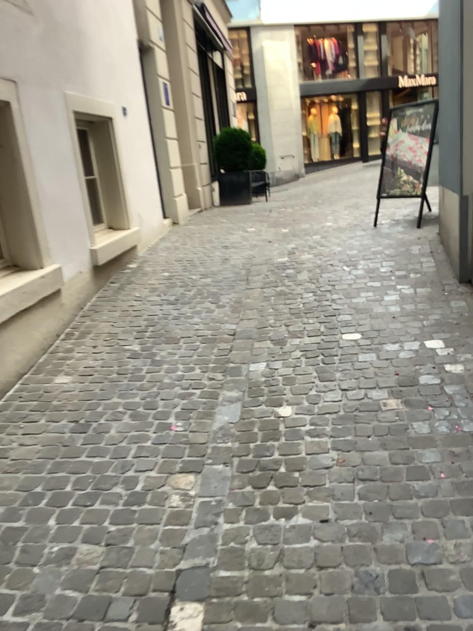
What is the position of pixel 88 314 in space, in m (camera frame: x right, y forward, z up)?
(-1.06, 4.33, 0.01)

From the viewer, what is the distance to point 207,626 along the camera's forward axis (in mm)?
1713

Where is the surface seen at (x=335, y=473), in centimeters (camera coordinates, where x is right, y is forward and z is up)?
(38, 230, -61)

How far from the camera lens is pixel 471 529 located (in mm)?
1895

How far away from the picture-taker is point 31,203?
3.90 m

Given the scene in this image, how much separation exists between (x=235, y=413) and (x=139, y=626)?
3.96 ft

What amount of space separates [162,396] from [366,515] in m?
1.33

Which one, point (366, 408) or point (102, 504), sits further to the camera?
point (366, 408)

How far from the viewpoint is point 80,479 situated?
245 centimetres

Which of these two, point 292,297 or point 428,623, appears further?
point 292,297

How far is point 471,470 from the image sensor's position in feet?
7.15

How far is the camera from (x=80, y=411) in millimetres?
2988

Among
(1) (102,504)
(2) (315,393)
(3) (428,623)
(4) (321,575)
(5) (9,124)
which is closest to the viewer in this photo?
(3) (428,623)

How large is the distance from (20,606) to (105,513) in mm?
444

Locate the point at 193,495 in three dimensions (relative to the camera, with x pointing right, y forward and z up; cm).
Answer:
(-16, 229, -69)

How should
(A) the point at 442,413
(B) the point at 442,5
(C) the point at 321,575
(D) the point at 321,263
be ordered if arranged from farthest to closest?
(D) the point at 321,263, (B) the point at 442,5, (A) the point at 442,413, (C) the point at 321,575

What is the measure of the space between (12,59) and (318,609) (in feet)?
11.7

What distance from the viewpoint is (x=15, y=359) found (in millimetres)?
3390

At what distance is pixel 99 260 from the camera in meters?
4.97

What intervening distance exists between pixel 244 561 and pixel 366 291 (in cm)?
261

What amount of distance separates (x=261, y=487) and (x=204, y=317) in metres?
1.95

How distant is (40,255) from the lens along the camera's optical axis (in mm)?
3927
